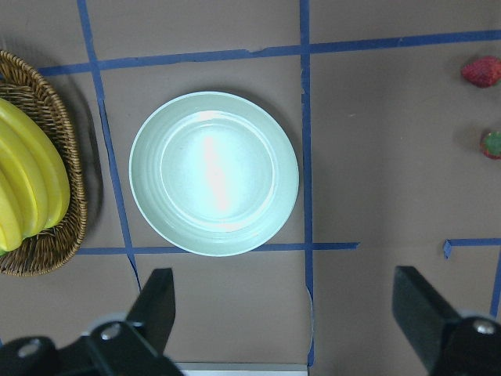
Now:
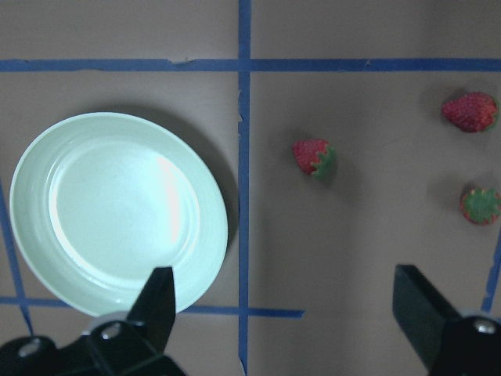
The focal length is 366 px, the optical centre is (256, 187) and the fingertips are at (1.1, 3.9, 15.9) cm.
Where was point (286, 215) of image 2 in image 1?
[341, 165]
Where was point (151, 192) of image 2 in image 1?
[236, 153]
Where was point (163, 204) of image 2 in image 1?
[246, 163]
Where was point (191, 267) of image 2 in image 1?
[267, 211]
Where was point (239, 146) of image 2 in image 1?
[303, 113]
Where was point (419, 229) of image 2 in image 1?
[449, 169]
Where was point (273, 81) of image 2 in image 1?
[328, 60]
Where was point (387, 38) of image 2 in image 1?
[415, 20]
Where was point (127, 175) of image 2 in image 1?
[217, 142]
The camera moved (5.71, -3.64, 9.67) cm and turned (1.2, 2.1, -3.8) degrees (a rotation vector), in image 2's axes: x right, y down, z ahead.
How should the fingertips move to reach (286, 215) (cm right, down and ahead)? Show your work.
Match in image 1: (341, 165)
Lens distortion: small
With the camera's turn undone = (341, 165) rotated by (-1.2, -2.1, 3.8) degrees = (328, 178)
Shift in x = 328 - 286 = 42 px
Pixels from centre = 328 - 256 = 72 px
Depth = (focal length * move right - pixels from centre * move ahead) / shift = (366 * 5.71 - 72 * 9.67) / 42 = (2089.86 - 696.24) / 42 = 1393.62 / 42 = 33.2 cm
Right of the camera = (x - centre x) * depth / focal length = (286 - 256) * 33.2 / 366 = 2.7 cm
Down from the camera = (y - centre y) * depth / focal length = (215 - 187) * 33.2 / 366 = 2.5 cm
Offset = (right, down, depth) - fingertips = (2.7, 2.5, 33.2) - (1.1, 3.9, 15.9) = (1.6, -1.4, 17.3) cm
Is that point where the fingertips would close? no
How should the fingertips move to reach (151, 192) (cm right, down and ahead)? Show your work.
Match in image 1: (236, 153)
Lens distortion: small
With the camera's turn undone = (236, 153) rotated by (-1.2, -2.1, 3.8) degrees = (225, 159)
Shift in x = 225 - 151 = 74 px
Pixels from centre = 225 - 256 = -31 px
Depth = (focal length * move right - pixels from centre * move ahead) / shift = (366 * 5.71 - (-31) * 9.67) / 74 = (2089.86 - (-299.77)) / 74 = 2389.63 / 74 = 32.3 cm
Right of the camera = (x - centre x) * depth / focal length = (151 - 256) * 32.3 / 366 = -9.3 cm
Down from the camera = (y - centre y) * depth / focal length = (192 - 187) * 32.3 / 366 = 0.4 cm
Offset = (right, down, depth) - fingertips = (-9.3, 0.4, 32.3) - (1.1, 3.9, 15.9) = (-10.4, -3.5, 16.4) cm
Is that point where the fingertips would close? no
